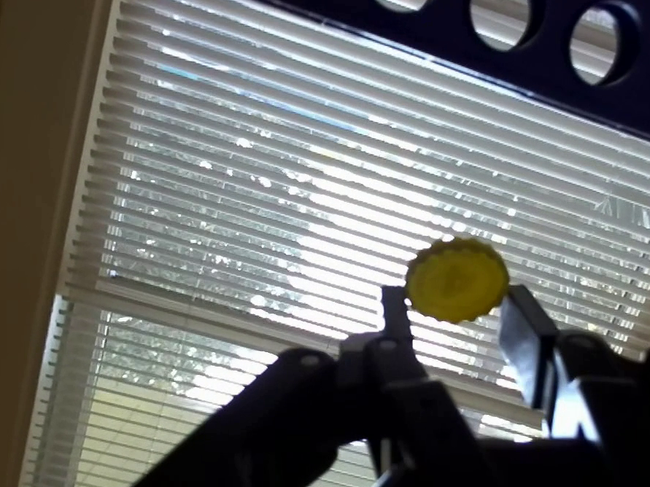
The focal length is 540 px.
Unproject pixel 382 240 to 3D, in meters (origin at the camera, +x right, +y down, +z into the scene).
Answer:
(0.087, -0.004, 0.796)

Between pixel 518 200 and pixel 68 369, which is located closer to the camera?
pixel 518 200

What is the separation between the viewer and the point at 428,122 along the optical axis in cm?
74.9

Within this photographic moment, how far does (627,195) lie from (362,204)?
0.395 meters

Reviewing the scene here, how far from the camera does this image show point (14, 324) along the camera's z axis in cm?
81.6

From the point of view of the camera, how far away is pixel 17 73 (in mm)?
728

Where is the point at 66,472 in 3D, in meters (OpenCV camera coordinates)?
(-0.426, 0.378, 0.909)

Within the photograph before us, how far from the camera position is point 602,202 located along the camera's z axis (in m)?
0.775

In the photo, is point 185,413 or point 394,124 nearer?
point 394,124

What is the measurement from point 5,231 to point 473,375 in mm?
730

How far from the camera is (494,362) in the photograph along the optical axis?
850mm

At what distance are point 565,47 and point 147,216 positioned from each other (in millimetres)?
700

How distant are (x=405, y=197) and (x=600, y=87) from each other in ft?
1.980

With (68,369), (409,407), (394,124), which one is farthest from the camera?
(68,369)

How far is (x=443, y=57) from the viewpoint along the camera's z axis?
167 mm

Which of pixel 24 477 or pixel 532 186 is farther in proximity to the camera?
pixel 24 477

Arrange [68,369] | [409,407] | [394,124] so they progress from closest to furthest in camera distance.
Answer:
[409,407]
[394,124]
[68,369]

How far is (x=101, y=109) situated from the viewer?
2.453 feet

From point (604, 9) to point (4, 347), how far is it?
89.5cm

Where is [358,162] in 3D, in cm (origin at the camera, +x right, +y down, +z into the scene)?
(4.9, -11.5, 76.5)

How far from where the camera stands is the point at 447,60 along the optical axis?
168 millimetres

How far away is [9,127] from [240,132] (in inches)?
11.89

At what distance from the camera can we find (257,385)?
0.110 metres
